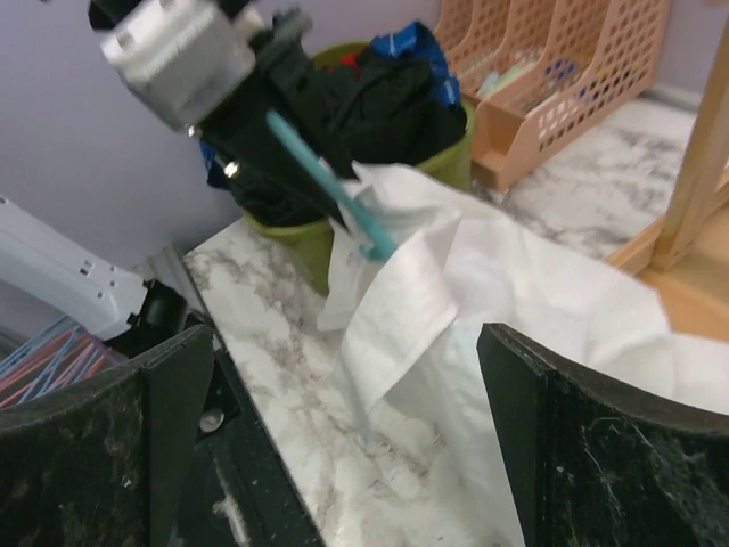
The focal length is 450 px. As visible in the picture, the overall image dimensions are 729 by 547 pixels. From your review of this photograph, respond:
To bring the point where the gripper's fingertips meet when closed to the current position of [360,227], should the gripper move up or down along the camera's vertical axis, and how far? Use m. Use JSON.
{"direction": "up", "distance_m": 0.047}

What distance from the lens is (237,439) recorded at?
0.513 metres

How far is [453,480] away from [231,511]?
0.231 meters

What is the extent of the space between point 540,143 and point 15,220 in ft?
2.005

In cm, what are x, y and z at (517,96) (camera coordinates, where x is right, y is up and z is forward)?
(22.4, 26.5, 66.0)

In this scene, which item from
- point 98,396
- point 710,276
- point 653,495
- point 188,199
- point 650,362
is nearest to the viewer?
point 653,495

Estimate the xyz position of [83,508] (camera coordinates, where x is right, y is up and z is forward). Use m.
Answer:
(-0.050, -0.041, 0.078)

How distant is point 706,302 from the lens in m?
0.446

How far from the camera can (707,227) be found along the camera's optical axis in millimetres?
495

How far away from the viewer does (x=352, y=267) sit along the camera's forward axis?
321mm

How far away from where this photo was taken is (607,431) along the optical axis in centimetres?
7.3

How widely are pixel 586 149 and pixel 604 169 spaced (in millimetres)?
50

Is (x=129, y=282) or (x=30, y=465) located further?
(x=129, y=282)

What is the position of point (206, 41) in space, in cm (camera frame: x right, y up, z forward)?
(-5.4, 8.0, 15.1)

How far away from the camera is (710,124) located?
34.5 cm

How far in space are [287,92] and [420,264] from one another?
10.4 centimetres

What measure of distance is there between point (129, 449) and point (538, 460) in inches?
3.53

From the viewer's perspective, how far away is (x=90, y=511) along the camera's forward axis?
80 millimetres

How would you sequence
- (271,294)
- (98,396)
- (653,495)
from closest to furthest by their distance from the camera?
(653,495) < (98,396) < (271,294)

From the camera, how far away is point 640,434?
64 millimetres

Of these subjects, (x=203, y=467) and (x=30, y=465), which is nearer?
(x=30, y=465)

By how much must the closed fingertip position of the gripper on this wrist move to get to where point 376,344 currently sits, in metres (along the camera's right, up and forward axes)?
(0.012, -0.017, 0.079)

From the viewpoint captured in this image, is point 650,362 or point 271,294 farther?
point 271,294

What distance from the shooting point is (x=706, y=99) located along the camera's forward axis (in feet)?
1.102

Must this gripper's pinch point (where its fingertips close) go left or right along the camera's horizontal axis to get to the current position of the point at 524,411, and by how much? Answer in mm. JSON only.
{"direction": "right", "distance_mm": 46}

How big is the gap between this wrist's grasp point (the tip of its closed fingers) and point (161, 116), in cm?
10.5

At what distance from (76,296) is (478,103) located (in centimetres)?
55.1
